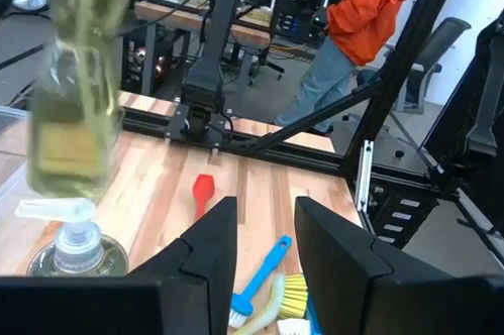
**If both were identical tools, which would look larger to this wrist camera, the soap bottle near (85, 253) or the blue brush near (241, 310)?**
the soap bottle

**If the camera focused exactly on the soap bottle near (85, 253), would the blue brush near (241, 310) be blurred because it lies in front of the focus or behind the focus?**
behind the focus

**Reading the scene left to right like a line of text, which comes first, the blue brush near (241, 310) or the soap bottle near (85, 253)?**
the soap bottle

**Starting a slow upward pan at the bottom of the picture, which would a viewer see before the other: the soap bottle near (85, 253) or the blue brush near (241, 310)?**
the blue brush

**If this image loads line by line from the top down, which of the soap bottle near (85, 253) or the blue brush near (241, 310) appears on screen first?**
the soap bottle

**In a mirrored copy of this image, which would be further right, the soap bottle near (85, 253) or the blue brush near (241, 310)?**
the soap bottle

